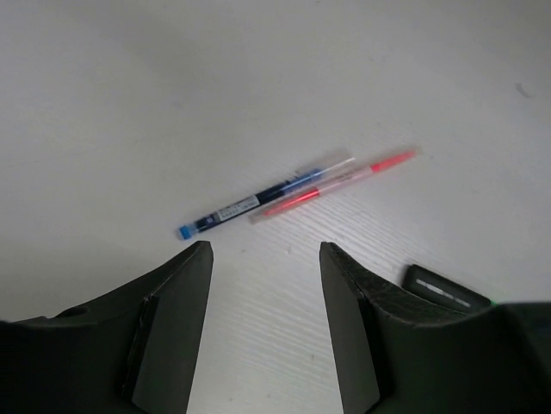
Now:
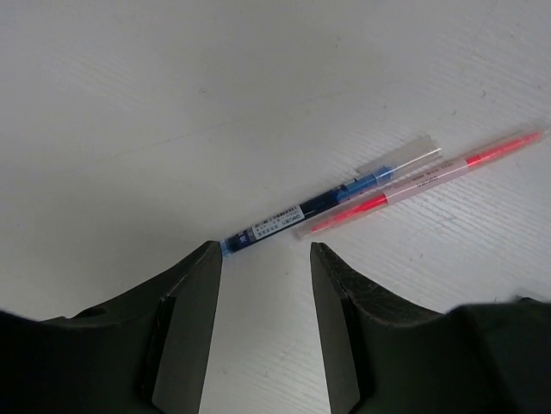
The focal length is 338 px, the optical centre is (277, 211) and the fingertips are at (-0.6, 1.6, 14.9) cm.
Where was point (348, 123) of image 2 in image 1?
[288, 136]
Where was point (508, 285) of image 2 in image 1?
[402, 256]
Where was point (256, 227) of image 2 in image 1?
[220, 211]
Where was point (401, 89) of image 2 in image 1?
[325, 115]
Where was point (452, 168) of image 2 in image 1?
[362, 172]
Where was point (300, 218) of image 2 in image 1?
[255, 204]
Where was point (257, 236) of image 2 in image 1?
[222, 218]
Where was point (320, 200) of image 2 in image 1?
[271, 191]
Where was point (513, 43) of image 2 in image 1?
[399, 91]
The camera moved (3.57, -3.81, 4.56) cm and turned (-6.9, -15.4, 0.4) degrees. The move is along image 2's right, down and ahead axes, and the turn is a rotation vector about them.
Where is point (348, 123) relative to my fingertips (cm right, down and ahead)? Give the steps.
Match in image 1: (288, 136)
Lens distortion: small
Without the rotation = (288, 136) rotated by (6.9, 15.4, -0.4) degrees = (384, 87)
Parallax in x = 384 - 348 = 36 px
Pixels from centre = 384 - 277 = 107 px
Depth = (focal length · move right - pixels from centre · move ahead) / parallax = (338 · 3.57 - 107 · 4.56) / 36 = (1206.66 - 487.92) / 36 = 718.74 / 36 = 20.0 cm
Right of the camera = (x - centre x) · depth / focal length = (348 - 277) · 20.0 / 338 = 4.2 cm
Down from the camera = (y - centre y) · depth / focal length = (123 - 211) · 20.0 / 338 = -5.2 cm
From the fingertips = (right, down, depth) - fingertips = (4.2, -5.2, 20.0) - (-0.6, 1.6, 14.9) = (4.8, -6.8, 5.1) cm
Would closing now pinch that exact spot? no
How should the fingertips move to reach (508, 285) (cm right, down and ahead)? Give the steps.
Match in image 1: (402, 256)
Lens distortion: small
Without the rotation = (402, 256) rotated by (6.9, 15.4, -0.4) degrees = (518, 217)
Parallax in y = 217 - 285 = -68 px
Pixels from centre = 217 - 211 = 6 px
Depth = (focal length · move down - pixels from centre · move ahead) / parallax = (338 · (-3.81) - 6 · 4.56) / (-68) = (-1287.78 - 27.36) / (-68) = -1315.14 / (-68) = 19.3 cm
Right of the camera = (x - centre x) · depth / focal length = (508 - 277) · 19.3 / 338 = 13.2 cm
Down from the camera = (y - centre y) · depth / focal length = (285 - 211) · 19.3 / 338 = 4.2 cm
From the fingertips = (right, down, depth) - fingertips = (13.2, 4.2, 19.3) - (-0.6, 1.6, 14.9) = (13.8, 2.6, 4.4) cm
Would closing now pinch that exact spot? no
